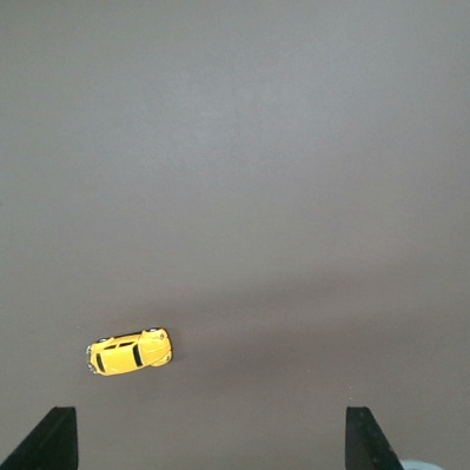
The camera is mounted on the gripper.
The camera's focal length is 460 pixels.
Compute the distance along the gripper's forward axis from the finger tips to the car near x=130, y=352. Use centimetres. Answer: around 40.6 cm
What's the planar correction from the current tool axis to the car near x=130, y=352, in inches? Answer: left: 5.2 in, down: 4.5 in
